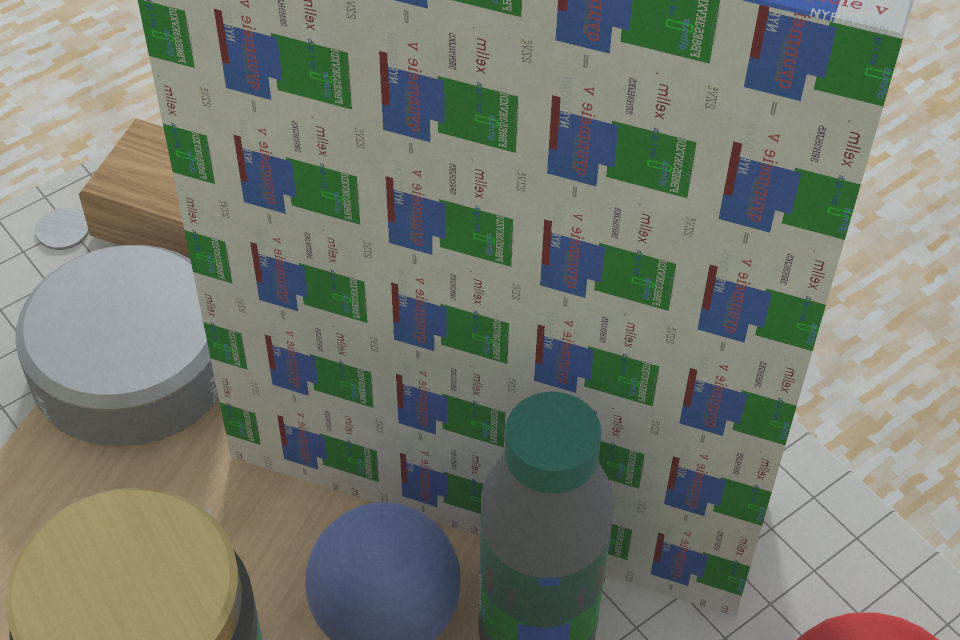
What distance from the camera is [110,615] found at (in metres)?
0.446

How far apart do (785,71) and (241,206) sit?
0.645 feet

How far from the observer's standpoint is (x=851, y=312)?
1501 mm

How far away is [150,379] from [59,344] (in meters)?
0.042

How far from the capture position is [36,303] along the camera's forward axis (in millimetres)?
654

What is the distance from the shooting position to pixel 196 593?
17.74 inches

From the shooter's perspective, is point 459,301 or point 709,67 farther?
point 459,301

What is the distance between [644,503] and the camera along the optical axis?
1.869ft

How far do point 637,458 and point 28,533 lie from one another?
0.809 ft

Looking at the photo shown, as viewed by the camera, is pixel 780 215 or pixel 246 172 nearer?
pixel 780 215

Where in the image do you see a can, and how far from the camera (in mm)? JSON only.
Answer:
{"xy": [118, 347], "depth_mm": 641}

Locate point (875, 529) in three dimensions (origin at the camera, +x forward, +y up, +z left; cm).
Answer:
(63.3, -8.3, -15.6)

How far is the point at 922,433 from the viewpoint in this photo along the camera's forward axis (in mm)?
1417

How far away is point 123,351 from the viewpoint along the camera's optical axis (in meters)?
0.639

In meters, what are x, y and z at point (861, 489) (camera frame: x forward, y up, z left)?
(0.644, -0.068, -0.154)

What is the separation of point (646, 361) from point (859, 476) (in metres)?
0.932

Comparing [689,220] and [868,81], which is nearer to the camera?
[868,81]

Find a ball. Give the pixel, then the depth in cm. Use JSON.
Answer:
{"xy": [383, 576], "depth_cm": 55.7}

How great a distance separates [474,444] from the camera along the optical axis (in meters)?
0.579
